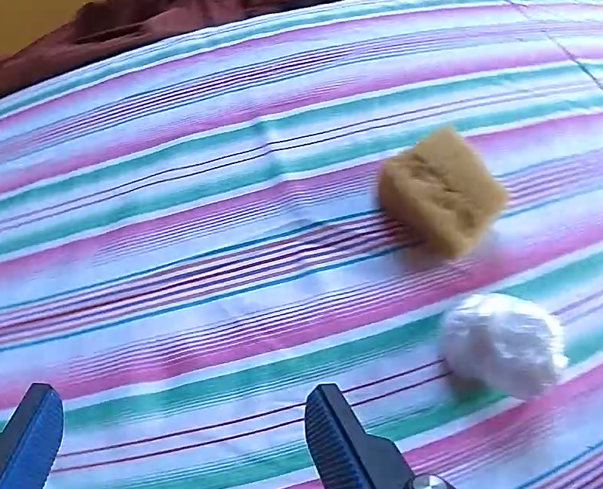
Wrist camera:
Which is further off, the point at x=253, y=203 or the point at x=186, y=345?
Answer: The point at x=253, y=203 lies farther out.
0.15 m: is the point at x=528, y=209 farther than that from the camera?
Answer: Yes.
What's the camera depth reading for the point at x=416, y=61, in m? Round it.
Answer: It's about 0.38 m away.
